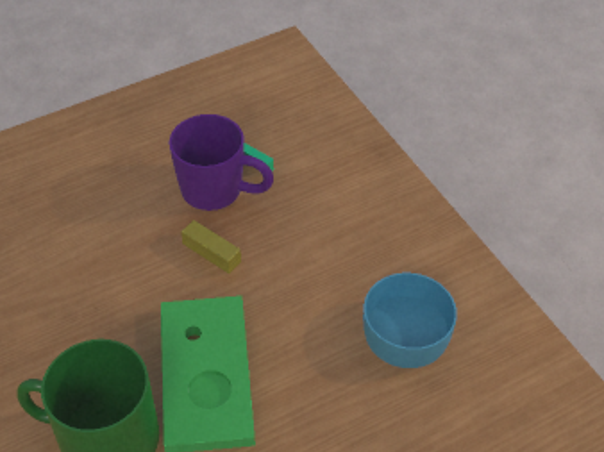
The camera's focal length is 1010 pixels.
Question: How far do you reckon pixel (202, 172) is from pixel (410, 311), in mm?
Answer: 231

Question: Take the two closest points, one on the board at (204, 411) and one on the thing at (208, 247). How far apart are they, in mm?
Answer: 35

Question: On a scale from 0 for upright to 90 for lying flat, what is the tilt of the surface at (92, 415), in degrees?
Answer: 90

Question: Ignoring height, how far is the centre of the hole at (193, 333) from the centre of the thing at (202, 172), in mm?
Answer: 183

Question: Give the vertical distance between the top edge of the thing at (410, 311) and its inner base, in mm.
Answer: 31

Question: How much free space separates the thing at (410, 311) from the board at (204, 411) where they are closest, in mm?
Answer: 104

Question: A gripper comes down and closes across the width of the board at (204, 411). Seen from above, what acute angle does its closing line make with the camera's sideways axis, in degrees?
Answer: 7

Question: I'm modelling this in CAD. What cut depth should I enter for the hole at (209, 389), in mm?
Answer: 6

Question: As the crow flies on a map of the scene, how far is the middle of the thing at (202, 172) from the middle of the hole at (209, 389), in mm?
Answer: 239

